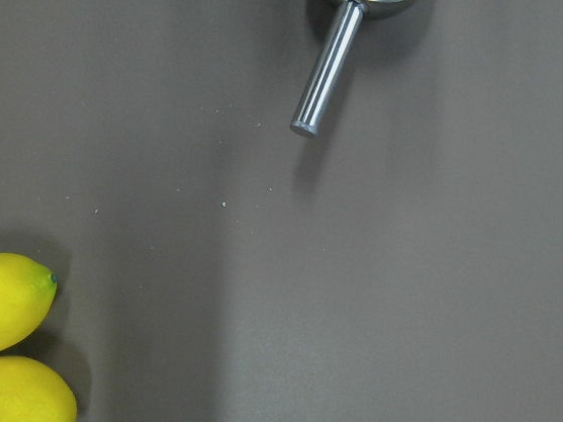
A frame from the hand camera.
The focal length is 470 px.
Can you estimate how far the spot at (173, 239) is from the spot at (139, 271)? I need it in m. Roughly is fine. Reply in plain English. -> About 0.04 m, straight-line.
Can you estimate how far the spot at (28, 147) is from the spot at (160, 81)? I need it in m. Roughly is fine. Reply in plain English. -> About 0.11 m, straight-line.
Can you estimate how far the spot at (342, 231) is from the spot at (222, 331)? I need it in m. Roughly is fine. Reply in plain English. -> About 0.12 m, straight-line.
Check: the spot at (160, 81) nearer than 0.7 m to camera? Yes or no? -> yes
What depth would a depth sensor at the camera report for the spot at (222, 331)? I need it in m. Roughly is fine. Reply in plain English. -> That's 0.36 m.
Estimate depth: the spot at (302, 65). I need it in m. Roughly is fine. Reply in plain English. -> The depth is 0.36 m.
